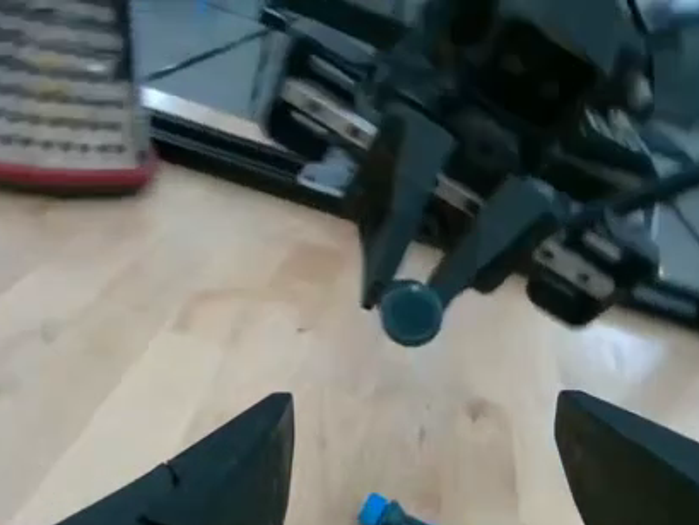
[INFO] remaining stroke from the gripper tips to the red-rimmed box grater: 13in
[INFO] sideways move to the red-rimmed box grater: 10in to the left
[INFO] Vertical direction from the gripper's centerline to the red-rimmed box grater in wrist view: up
